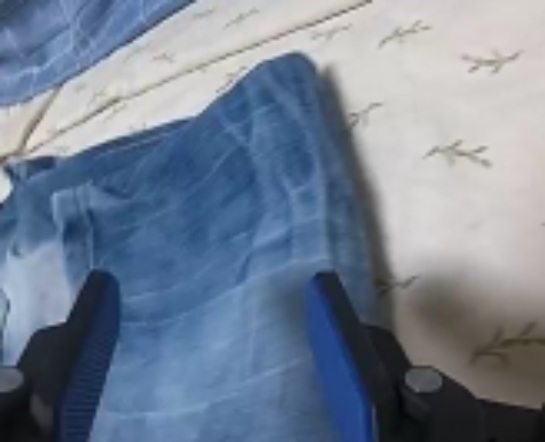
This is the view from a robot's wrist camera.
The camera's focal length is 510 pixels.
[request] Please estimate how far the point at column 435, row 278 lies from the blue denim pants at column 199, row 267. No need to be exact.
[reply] 10 cm.
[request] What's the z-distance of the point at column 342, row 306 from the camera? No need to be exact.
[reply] 11 cm.
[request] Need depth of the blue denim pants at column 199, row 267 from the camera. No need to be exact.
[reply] 22 cm.
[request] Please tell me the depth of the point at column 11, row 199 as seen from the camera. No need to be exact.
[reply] 35 cm.
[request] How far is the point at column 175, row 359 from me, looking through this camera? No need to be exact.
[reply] 21 cm.
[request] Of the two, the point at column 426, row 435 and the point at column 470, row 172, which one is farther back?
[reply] The point at column 470, row 172.
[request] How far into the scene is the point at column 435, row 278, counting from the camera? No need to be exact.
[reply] 18 cm.
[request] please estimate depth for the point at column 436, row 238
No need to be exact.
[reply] 18 cm.
